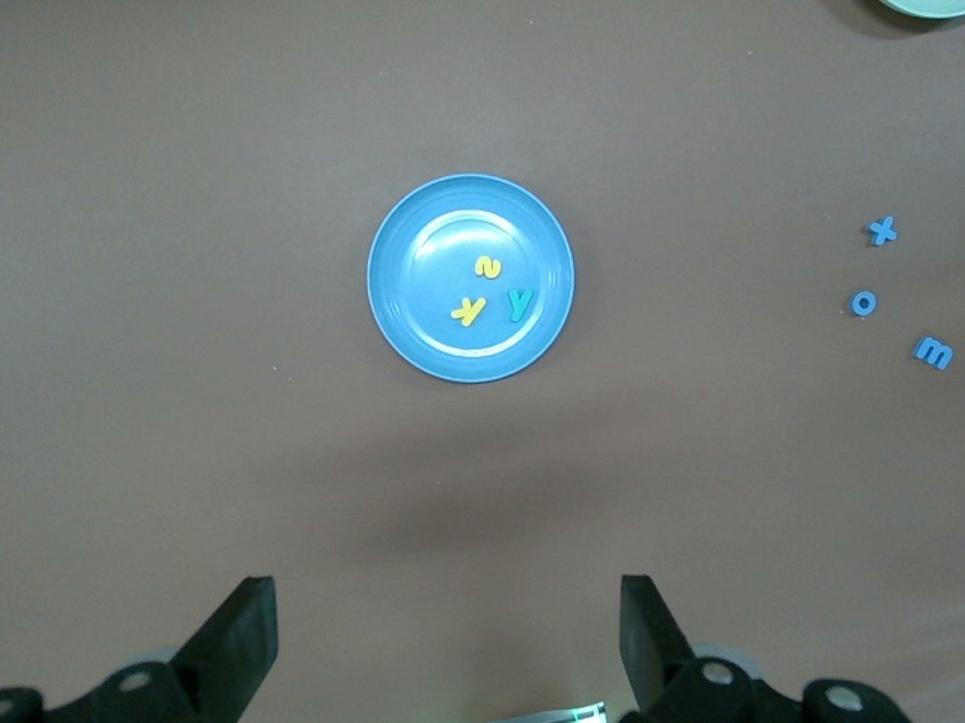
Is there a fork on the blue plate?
No, there is no fork on the blue plate.
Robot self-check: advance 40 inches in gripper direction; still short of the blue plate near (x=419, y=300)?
no
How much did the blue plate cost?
Can't tell from the photo.
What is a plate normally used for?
Serving or holding food.
